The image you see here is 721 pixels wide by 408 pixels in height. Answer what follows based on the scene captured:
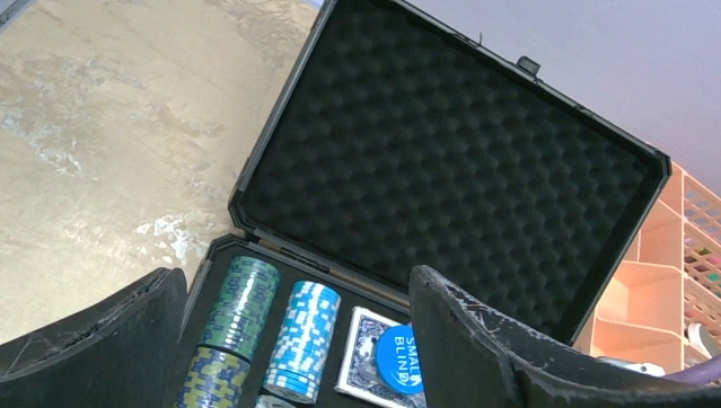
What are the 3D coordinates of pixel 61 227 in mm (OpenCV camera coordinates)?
(-230, 18, 354)

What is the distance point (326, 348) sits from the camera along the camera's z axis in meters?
0.35

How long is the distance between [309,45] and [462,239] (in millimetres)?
209

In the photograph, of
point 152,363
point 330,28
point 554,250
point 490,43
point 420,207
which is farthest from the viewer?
point 490,43

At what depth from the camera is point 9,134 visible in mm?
362

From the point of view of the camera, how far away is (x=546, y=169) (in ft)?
1.43

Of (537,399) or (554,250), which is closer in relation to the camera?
(537,399)

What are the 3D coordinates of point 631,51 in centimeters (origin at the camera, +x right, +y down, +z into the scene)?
(30.2, -17.1, 56.2)

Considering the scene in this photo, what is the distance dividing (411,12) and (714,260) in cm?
52.2

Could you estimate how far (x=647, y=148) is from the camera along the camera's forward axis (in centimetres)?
43.6

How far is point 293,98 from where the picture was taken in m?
0.37

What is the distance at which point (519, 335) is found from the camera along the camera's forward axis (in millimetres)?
93

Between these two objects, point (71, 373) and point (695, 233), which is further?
point (695, 233)

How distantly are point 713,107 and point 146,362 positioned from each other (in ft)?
2.24

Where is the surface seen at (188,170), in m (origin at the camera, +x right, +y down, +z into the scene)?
(-0.154, -0.030, 0.422)

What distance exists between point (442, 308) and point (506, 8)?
0.53 m

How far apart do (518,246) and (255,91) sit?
296mm

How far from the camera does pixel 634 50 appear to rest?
1.837ft

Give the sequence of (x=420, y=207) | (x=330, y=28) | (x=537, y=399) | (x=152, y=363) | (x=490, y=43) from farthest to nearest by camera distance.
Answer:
1. (x=490, y=43)
2. (x=420, y=207)
3. (x=330, y=28)
4. (x=152, y=363)
5. (x=537, y=399)

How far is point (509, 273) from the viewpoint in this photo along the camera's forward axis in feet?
1.48

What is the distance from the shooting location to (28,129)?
371 mm

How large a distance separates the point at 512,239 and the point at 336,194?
0.545 ft

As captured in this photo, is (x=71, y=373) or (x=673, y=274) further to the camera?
(x=673, y=274)
